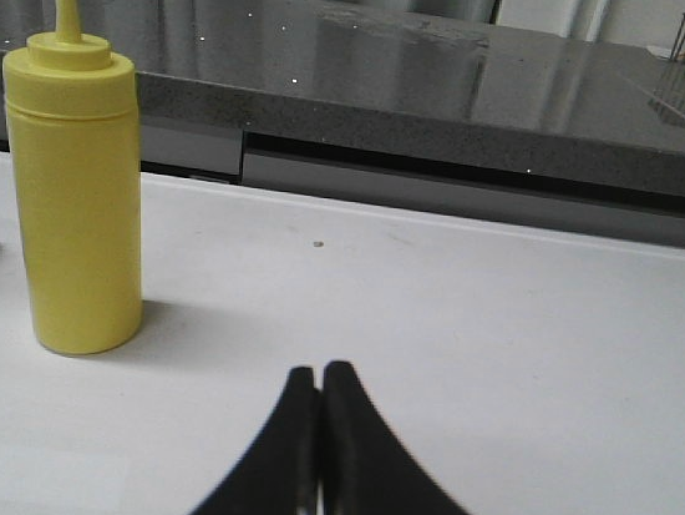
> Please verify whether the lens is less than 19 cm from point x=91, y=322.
no
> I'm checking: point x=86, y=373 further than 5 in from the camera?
yes
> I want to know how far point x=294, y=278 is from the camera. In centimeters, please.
approx. 45.9 cm
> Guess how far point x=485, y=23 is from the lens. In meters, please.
approx. 1.088 m
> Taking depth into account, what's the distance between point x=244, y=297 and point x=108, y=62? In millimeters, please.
approx. 187 mm
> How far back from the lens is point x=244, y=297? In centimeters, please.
approx. 42.9 cm
